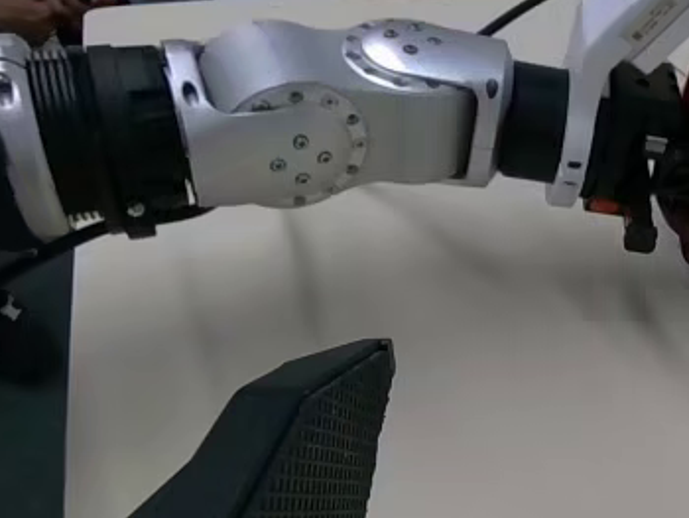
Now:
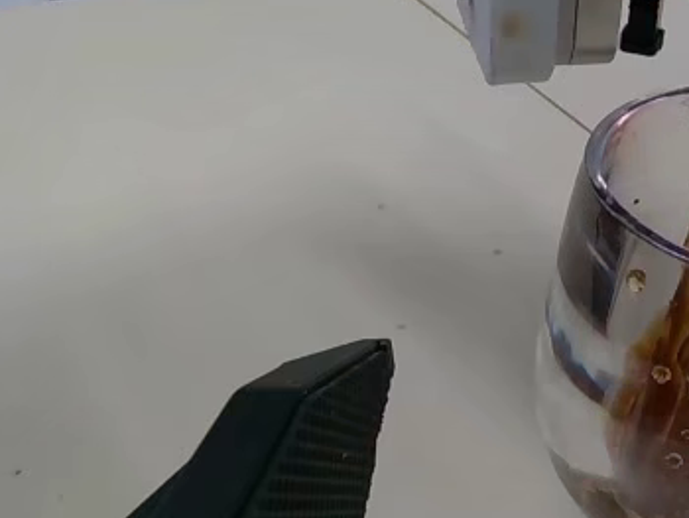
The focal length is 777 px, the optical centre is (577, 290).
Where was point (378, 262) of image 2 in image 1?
[574, 241]
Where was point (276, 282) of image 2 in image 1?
[485, 247]
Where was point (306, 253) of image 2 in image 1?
[510, 225]
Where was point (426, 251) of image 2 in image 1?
[616, 235]
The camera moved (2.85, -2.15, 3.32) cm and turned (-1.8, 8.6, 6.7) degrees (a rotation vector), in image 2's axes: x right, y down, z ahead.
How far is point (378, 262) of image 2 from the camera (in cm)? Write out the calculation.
In image 1: (574, 241)
Lens distortion: small
With the camera's turn undone = (574, 241) rotated by (1.8, -8.6, -6.7) degrees = (449, 223)
Shift in x = 449 − 378 = 71 px
Pixels from centre = 449 − 577 = -128 px
Depth = (focal length × move right − pixels from centre × move ahead) ÷ shift = (777 × 2.85 − (-128) × 3.32) ÷ 71 = (2214.45 − (-424.96)) ÷ 71 = 2639.41 ÷ 71 = 37.2 cm
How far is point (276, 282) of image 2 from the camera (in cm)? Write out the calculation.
In image 1: (485, 247)
Lens distortion: small
With the camera's turn undone = (485, 247) rotated by (1.8, -8.6, -6.7) degrees = (358, 239)
Shift in x = 358 − 276 = 82 px
Pixels from centre = 358 − 577 = -219 px
Depth = (focal length × move right − pixels from centre × move ahead) ÷ shift = (777 × 2.85 − (-219) × 3.32) ÷ 82 = (2214.45 − (-727.08)) ÷ 82 = 2941.53 ÷ 82 = 35.9 cm
